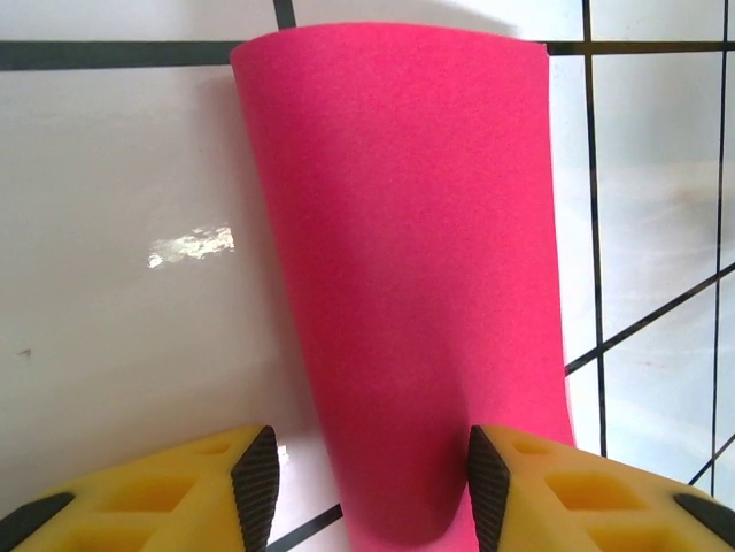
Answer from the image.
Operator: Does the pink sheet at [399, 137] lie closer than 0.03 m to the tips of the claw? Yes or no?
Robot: No.
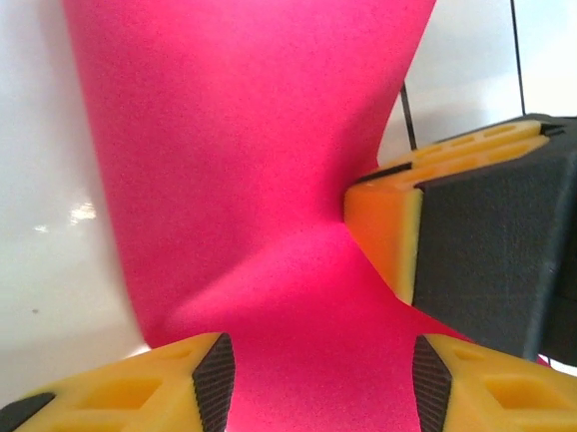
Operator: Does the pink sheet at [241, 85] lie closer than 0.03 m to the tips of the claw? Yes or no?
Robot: No.
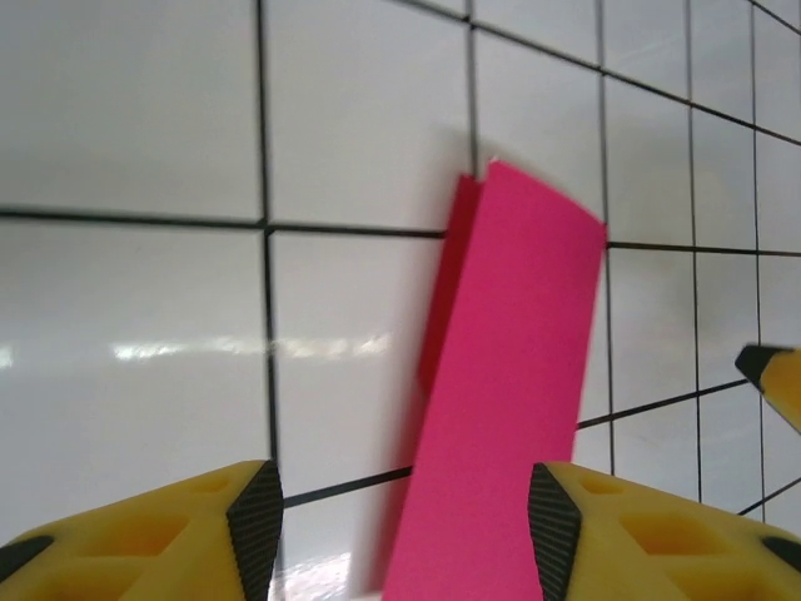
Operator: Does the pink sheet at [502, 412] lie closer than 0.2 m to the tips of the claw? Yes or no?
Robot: Yes.
